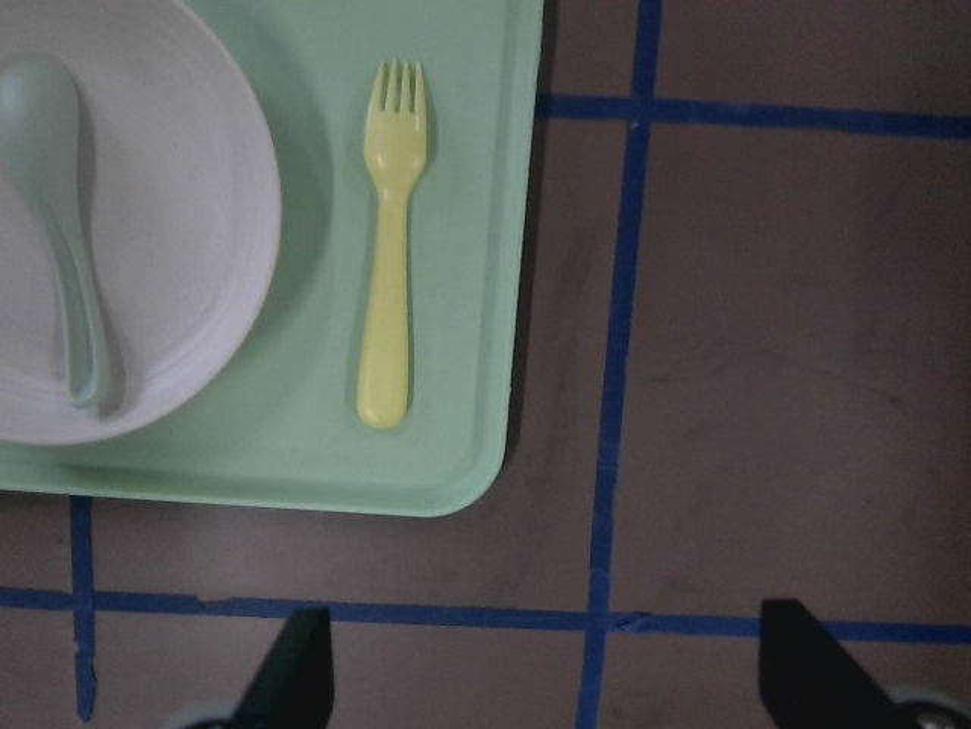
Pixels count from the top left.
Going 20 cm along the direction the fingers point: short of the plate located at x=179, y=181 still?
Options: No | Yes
No

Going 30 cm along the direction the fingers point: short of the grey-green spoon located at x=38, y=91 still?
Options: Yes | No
No

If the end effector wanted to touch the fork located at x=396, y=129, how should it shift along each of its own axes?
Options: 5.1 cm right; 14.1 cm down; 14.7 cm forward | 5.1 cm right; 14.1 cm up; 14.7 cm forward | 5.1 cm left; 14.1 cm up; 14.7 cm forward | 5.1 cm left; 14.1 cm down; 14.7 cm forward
5.1 cm left; 14.1 cm up; 14.7 cm forward

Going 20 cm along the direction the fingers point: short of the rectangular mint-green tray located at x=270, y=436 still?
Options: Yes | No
No

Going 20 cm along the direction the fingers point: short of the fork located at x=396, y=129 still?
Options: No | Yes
No

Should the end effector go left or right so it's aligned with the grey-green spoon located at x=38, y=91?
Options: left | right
left

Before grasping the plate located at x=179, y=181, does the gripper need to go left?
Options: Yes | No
Yes

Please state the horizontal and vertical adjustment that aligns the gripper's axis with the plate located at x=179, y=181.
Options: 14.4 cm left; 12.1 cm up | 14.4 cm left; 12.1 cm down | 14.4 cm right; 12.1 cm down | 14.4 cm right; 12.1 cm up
14.4 cm left; 12.1 cm up

